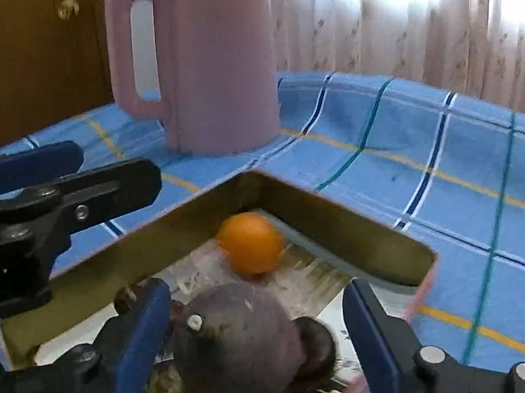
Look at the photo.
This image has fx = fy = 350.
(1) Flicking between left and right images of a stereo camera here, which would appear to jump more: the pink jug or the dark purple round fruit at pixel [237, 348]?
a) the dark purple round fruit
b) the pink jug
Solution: a
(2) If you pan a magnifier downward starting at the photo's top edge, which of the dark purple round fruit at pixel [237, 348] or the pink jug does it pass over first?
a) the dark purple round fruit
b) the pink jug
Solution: b
